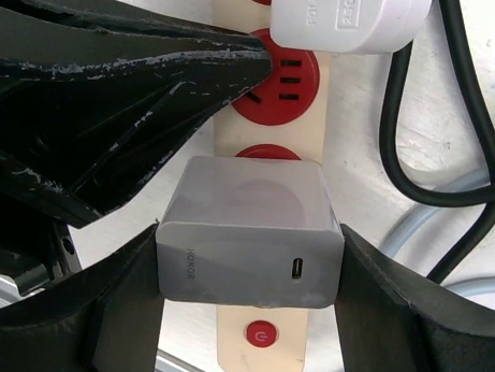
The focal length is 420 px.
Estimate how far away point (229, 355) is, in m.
0.208
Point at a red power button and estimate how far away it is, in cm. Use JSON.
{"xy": [262, 334], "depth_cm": 20.2}
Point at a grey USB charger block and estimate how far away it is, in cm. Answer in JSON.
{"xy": [248, 232], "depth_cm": 12.0}
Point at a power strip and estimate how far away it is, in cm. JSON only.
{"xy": [277, 122], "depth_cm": 16.4}
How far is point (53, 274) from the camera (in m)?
0.125
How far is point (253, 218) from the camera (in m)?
0.124
